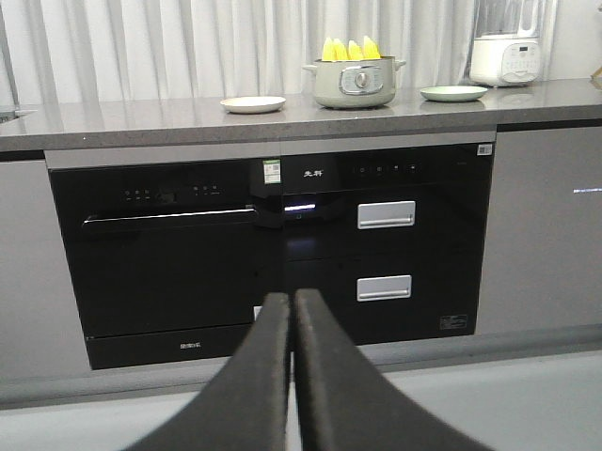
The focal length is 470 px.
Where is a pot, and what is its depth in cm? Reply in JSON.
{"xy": [362, 84], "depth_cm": 128.0}
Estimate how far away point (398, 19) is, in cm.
176.6
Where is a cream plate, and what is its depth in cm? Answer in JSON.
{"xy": [268, 102], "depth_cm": 145.8}
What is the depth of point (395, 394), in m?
0.072
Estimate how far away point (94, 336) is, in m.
1.360
